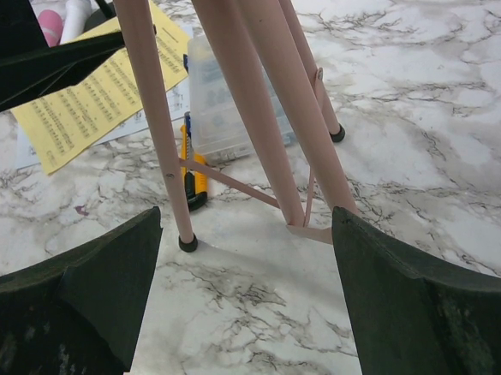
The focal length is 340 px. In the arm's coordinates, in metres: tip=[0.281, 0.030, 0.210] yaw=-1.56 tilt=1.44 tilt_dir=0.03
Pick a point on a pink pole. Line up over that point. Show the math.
Pink pole: at (216, 8)
Spot straight below the gripper: (299, 305)
Error right in the picture ~ 0.004 m
Error up in the picture ~ 0.061 m
Picture right, in the arm's axes = (cos(yaw), sin(yaw)) = (cos(-1.56), sin(-1.56)) = (0.011, -1.000)
Picture up, in the arm's axes = (-sin(yaw), cos(yaw)) = (1.000, 0.011)
Move = error right * picture right + error up * picture up = 0.004 * (0.011, -1.000) + 0.061 * (1.000, 0.011) = (0.061, -0.003) m
New position = tip + move = (0.281, 0.030) + (0.061, -0.003) = (0.342, 0.027) m
Length of the move = sqrt(0.061**2 + (-0.003)**2) = 0.061 m
Lined up before moving (within 0.02 m)? 0.061 >= 0.02, so no
